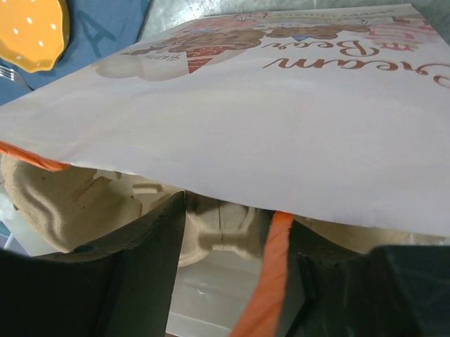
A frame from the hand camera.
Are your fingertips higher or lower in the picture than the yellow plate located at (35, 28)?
Lower
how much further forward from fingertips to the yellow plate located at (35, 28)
0.319 m
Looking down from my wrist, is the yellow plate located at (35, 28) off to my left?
Yes
